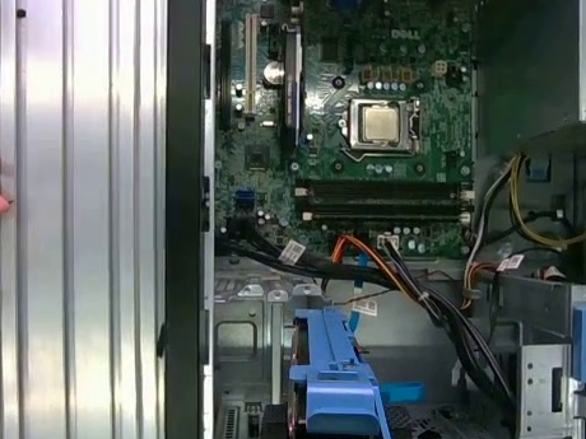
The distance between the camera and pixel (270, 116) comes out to 0.448m.
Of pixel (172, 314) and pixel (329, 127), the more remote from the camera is pixel (329, 127).
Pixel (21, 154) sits 0.449m from the camera.
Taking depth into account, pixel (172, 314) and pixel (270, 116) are 0.225m apart.
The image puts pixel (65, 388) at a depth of 0.444m.
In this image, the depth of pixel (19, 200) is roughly 0.447m.
